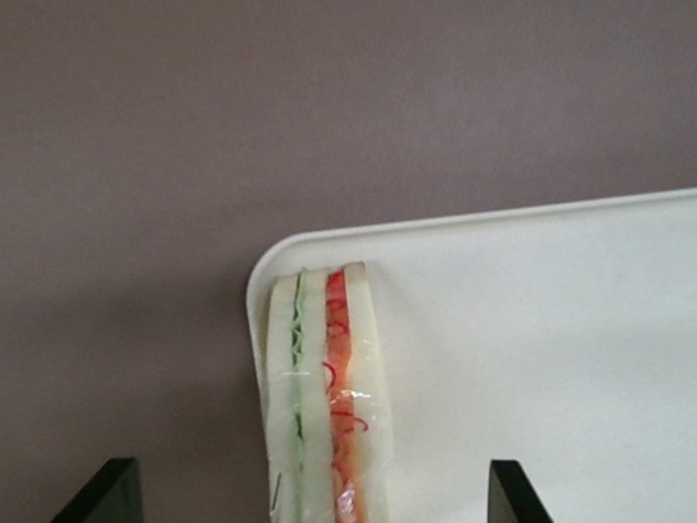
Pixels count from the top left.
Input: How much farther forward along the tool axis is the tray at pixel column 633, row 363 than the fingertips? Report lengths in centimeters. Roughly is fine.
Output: 14 cm.
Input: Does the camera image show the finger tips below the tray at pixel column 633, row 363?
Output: Yes.
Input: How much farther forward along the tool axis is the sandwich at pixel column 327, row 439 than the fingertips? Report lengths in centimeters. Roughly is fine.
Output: 7 cm.
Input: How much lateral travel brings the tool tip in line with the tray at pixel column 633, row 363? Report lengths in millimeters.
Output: 151 mm to the right.
